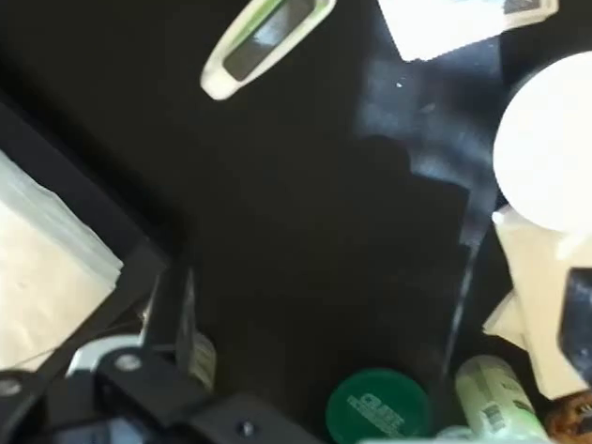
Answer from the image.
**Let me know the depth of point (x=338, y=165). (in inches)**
Approx. 19.6 in

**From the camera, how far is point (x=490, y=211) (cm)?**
Approx. 51.0 cm

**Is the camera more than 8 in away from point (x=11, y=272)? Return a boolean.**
True

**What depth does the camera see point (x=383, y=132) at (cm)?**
Approx. 48.8 cm

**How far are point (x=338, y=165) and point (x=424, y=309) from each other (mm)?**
Approx. 133 mm

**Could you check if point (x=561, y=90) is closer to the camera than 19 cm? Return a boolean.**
False

